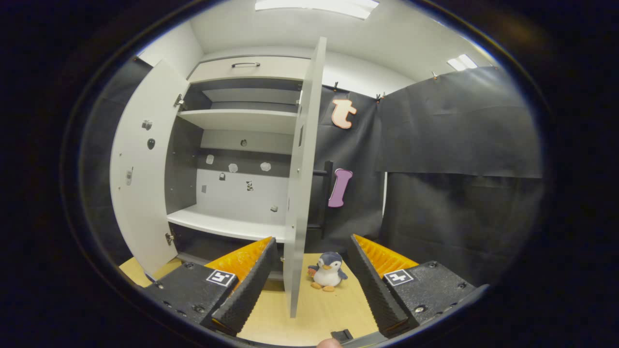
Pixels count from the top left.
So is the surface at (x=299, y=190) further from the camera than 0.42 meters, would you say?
no

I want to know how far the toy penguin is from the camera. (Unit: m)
0.551 meters

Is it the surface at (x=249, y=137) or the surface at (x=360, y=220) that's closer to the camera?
the surface at (x=249, y=137)

